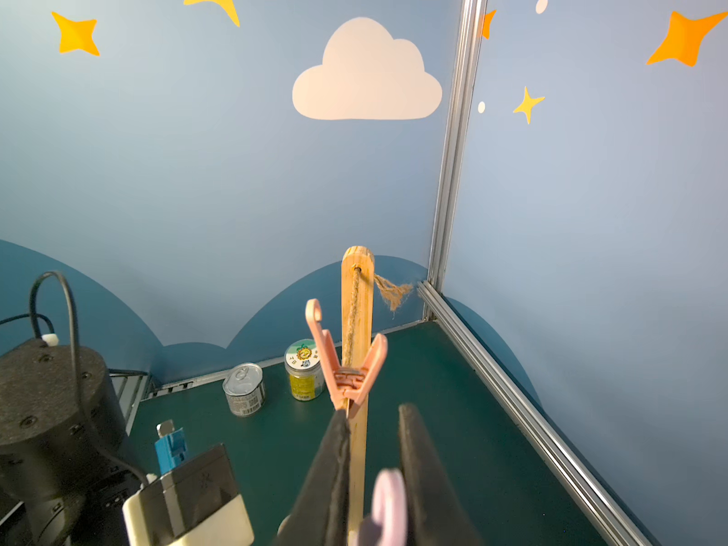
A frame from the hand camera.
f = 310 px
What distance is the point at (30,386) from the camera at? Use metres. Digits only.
0.167

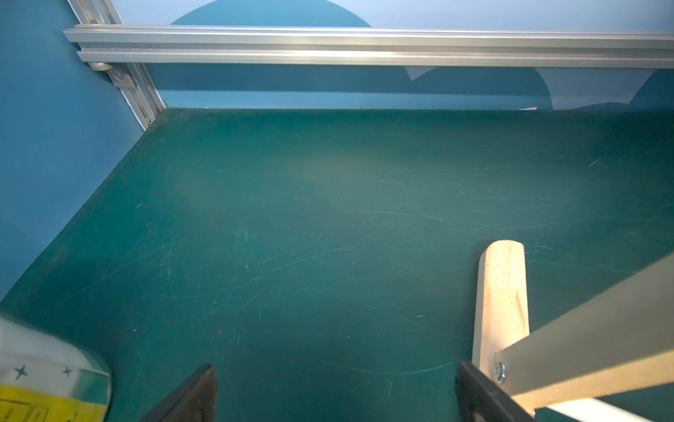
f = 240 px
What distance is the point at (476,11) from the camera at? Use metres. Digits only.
0.324

